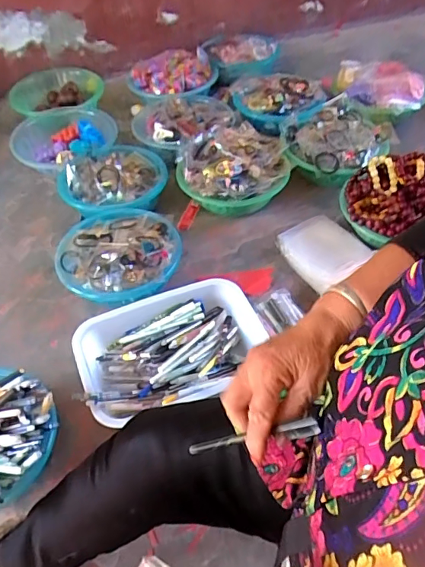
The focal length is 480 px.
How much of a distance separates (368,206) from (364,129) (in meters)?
0.269

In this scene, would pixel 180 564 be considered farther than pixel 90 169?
No

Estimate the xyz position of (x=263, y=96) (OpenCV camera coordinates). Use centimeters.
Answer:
(13.0, -45.6, 124.5)

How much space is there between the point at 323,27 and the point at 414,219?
3.380 feet

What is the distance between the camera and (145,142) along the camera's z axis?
3.946ft

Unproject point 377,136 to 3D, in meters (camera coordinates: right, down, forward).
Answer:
(0.376, -0.328, 1.118)

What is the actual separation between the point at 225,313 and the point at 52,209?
1.786 ft

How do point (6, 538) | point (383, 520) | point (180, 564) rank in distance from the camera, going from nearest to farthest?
point (383, 520) → point (6, 538) → point (180, 564)

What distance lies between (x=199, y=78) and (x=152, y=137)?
289 mm

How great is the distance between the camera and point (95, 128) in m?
1.269

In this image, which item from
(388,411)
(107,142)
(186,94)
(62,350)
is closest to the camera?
(388,411)

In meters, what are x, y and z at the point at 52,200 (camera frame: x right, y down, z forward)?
(-0.379, -0.191, 1.188)

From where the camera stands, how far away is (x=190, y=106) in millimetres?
1262

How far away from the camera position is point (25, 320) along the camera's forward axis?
91.2 centimetres

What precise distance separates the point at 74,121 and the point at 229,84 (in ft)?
1.386

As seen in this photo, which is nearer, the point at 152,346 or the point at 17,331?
the point at 152,346

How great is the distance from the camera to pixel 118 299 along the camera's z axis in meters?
0.835

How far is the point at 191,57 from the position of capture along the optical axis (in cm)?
138.4

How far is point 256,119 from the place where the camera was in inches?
48.75

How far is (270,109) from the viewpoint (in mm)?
1229

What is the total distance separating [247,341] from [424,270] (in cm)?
54.4

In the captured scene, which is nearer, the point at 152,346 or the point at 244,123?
the point at 152,346

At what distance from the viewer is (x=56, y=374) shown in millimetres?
824
